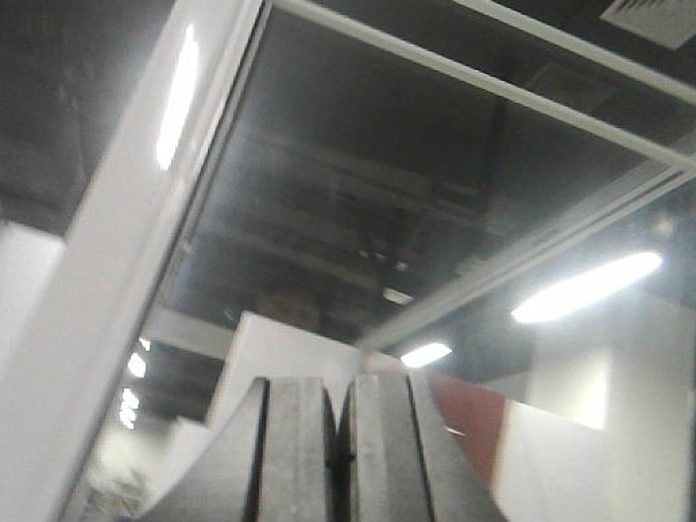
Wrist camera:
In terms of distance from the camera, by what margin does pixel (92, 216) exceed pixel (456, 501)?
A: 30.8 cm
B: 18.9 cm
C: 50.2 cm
C

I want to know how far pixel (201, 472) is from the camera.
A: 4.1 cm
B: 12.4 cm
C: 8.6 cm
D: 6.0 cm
C

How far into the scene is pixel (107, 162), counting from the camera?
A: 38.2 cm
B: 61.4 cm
B

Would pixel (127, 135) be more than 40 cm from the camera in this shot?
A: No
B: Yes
B

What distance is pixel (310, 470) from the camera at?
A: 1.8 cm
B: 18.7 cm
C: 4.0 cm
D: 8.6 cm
D

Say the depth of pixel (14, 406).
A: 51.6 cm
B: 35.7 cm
A

